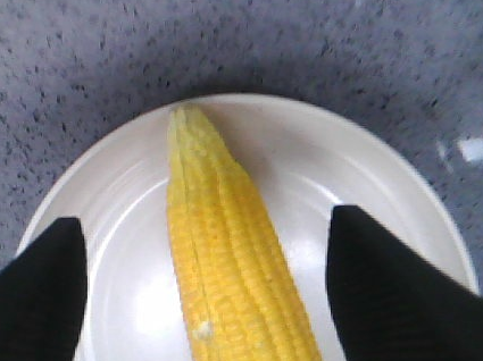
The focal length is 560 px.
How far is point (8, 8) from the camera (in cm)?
26.3
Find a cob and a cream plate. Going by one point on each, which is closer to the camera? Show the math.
Cob: pixel (254, 346), depth ≈ 18.3 cm
Cream plate: pixel (311, 161), depth ≈ 24.5 cm
Comparison: 18.3 < 24.5
Answer: cob
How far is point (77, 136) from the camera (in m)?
0.26
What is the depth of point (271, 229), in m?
0.20
